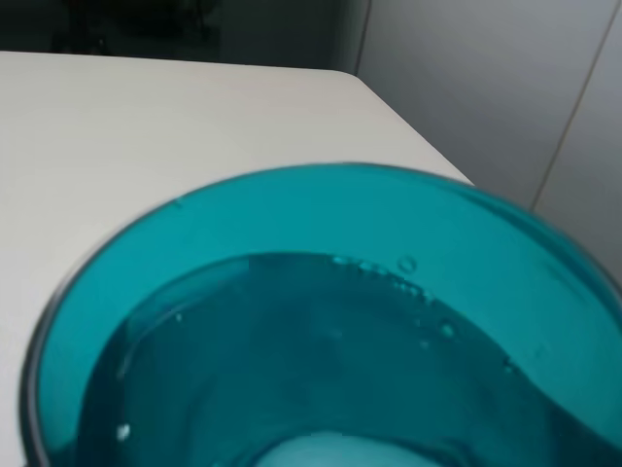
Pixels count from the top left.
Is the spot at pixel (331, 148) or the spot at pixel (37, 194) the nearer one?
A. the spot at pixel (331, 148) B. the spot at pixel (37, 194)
B
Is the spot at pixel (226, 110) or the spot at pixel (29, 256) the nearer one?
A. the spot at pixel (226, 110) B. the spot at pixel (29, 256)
B
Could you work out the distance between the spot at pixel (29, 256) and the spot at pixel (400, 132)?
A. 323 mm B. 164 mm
A
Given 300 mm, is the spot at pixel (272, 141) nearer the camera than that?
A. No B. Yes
A
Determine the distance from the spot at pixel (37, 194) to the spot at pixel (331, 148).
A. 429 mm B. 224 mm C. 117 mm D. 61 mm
B
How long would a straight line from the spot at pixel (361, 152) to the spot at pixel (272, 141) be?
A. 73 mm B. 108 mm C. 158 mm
A
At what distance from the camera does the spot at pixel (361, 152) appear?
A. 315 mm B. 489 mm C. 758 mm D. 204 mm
B
